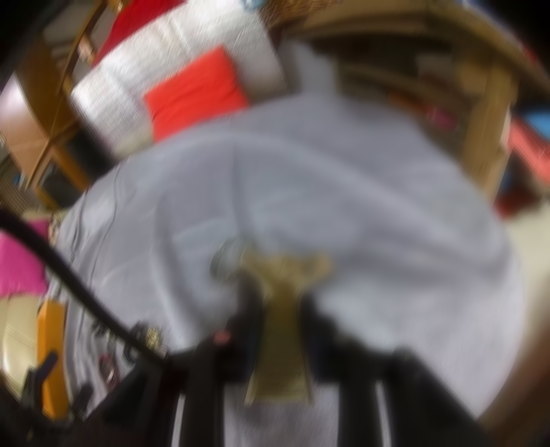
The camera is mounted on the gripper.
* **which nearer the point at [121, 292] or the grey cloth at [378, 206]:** grey cloth at [378, 206]
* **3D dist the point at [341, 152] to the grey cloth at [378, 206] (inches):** 4.7
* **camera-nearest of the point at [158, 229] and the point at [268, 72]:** point at [158, 229]
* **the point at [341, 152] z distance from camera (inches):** 11.2
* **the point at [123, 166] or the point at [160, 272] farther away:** point at [123, 166]
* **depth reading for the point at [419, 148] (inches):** 10.1
